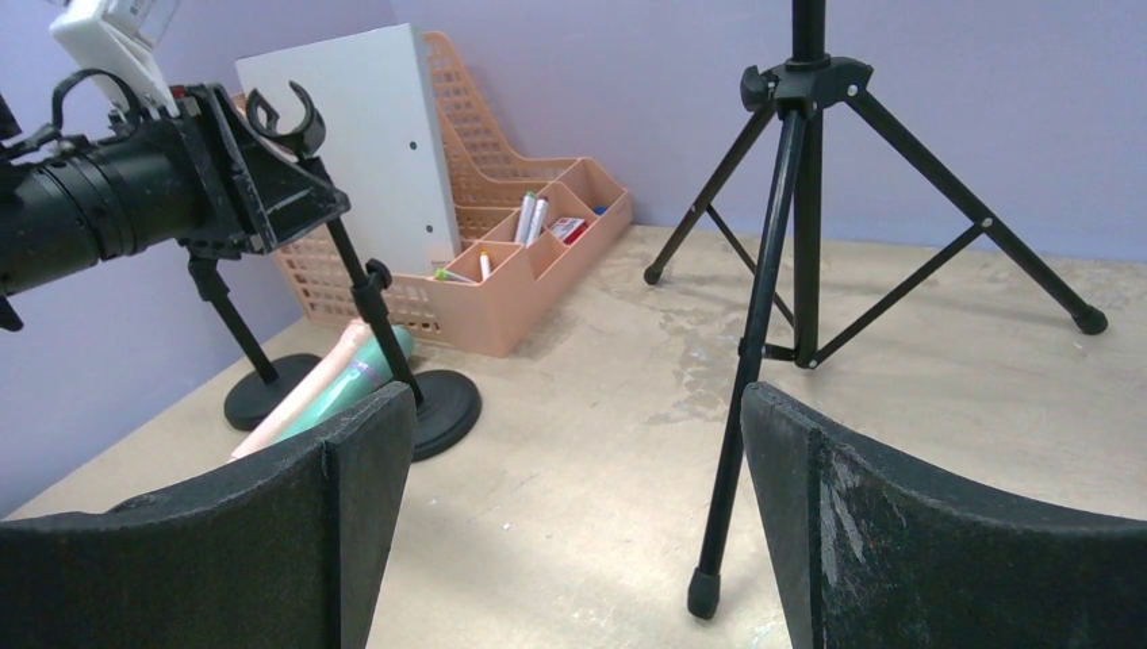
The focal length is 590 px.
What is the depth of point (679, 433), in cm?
47.2
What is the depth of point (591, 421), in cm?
50.3
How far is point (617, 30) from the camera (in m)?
0.70
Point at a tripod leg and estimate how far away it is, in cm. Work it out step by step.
Position in the image: (706, 575)
Endpoints: (699, 616), (792, 111)
Span in pixels = sqrt((792 - 699)^2 + (616 - 111)^2) = 513 px
Actual span ≈ 30.2 cm
Depth = focal length * actual span / span in pixels = 590 * 30.2 / 513 = 34.7 cm
